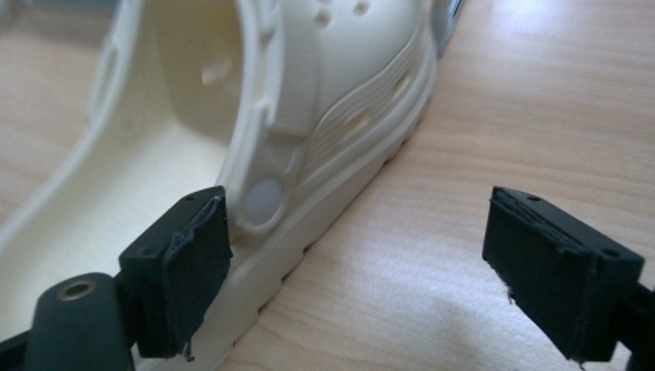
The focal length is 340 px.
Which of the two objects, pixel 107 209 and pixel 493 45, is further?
pixel 493 45

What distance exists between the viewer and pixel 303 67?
0.108m

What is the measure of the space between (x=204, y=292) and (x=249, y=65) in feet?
0.216

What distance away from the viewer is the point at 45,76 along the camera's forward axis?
0.994 feet

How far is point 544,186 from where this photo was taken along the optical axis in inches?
6.05

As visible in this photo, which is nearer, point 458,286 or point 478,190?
point 458,286

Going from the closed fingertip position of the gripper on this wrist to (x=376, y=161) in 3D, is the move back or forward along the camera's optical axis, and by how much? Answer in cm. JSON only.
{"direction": "forward", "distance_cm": 4.8}

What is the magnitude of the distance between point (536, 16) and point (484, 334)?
0.207 m

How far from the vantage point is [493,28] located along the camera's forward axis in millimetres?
221

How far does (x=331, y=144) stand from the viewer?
0.133 m

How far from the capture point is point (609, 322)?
62mm

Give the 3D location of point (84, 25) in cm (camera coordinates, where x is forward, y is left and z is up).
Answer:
(34.5, 25.2, 16.5)

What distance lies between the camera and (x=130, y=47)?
5.32 inches

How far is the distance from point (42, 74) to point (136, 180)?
246 mm

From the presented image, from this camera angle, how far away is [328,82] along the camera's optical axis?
0.123 metres

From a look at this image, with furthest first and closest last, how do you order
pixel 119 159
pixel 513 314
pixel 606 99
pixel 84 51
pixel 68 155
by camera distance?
pixel 84 51
pixel 68 155
pixel 606 99
pixel 119 159
pixel 513 314

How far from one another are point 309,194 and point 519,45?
0.172m

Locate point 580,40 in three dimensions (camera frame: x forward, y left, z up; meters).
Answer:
(0.200, -0.152, 0.086)

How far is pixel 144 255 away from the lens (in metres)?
0.061

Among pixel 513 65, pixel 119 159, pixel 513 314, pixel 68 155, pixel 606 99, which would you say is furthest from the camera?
pixel 68 155

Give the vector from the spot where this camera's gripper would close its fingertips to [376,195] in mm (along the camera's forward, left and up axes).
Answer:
(56, -16, 1)

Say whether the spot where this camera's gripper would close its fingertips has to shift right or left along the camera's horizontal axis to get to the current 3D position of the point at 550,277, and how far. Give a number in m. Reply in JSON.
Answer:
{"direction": "right", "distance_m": 0.037}

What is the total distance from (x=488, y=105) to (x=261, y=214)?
5.71 inches

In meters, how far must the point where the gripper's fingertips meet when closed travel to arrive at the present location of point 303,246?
0.044

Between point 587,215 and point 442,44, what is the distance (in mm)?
130

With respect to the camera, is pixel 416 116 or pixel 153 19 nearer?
pixel 153 19

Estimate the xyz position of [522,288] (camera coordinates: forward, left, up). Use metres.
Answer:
(0.077, -0.045, -0.024)
